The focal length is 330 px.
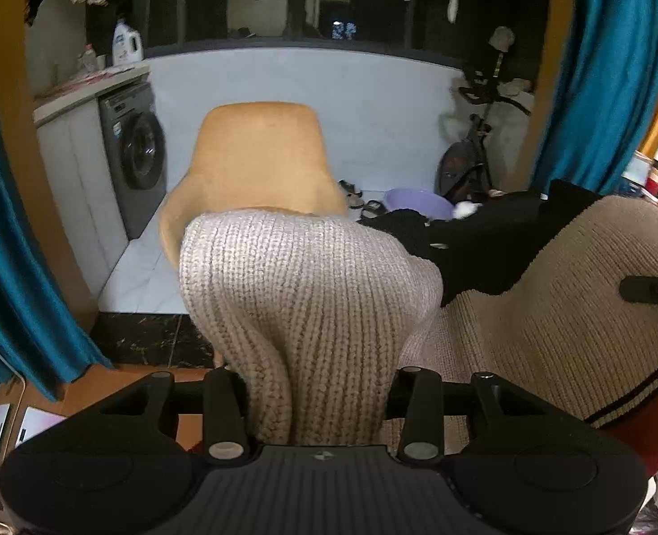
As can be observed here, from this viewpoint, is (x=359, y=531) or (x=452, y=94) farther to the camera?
(x=452, y=94)

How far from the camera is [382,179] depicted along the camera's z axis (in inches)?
91.66

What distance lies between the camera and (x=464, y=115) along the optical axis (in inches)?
80.34

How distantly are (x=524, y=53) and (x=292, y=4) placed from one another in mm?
1512

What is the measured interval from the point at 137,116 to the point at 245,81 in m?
0.681

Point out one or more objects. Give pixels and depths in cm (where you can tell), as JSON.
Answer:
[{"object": "chunky beige knit sweater", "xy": [311, 319]}, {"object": "washing machine", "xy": [136, 153], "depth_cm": 165.7}, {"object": "yellow chair", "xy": [262, 157], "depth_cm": 111.9}, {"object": "purple basin", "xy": [414, 202]}]

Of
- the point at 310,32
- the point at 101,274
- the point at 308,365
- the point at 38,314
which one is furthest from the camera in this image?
the point at 310,32

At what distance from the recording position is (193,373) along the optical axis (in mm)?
1160

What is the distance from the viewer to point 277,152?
1.112m

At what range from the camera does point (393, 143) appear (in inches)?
85.03

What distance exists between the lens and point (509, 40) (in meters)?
1.620

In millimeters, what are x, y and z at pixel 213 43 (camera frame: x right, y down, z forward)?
(-712, -1398, 1685)

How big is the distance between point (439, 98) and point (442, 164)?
456 mm

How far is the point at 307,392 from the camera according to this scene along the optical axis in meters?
0.098

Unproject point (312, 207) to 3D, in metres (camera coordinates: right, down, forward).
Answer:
(-0.053, -0.200, 1.118)

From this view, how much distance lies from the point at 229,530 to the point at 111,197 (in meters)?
1.896

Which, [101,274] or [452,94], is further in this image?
[452,94]

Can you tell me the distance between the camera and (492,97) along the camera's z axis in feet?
5.070
